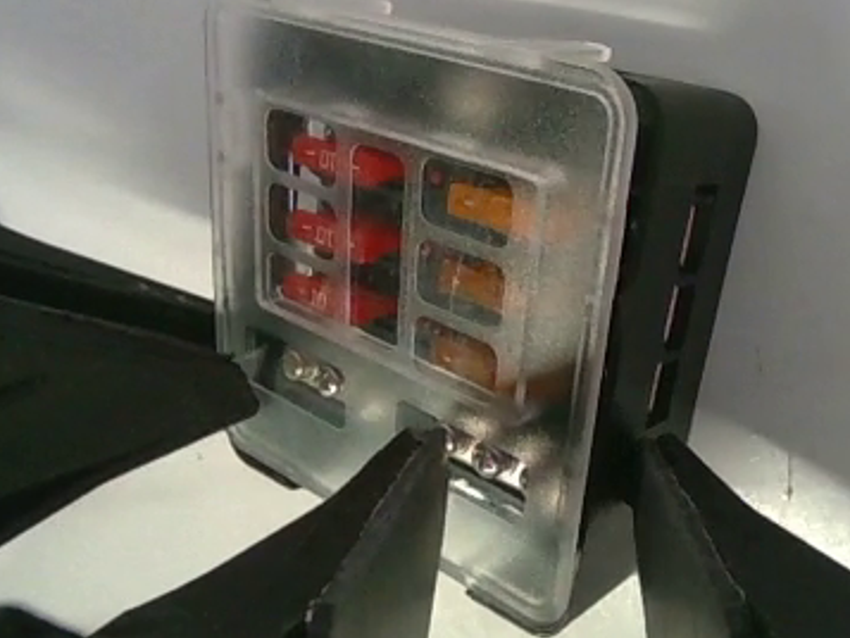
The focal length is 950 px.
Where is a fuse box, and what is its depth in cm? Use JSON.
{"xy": [472, 227], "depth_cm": 14.2}
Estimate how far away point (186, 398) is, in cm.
16.8
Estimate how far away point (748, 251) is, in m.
0.164
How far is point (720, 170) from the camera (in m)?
0.145
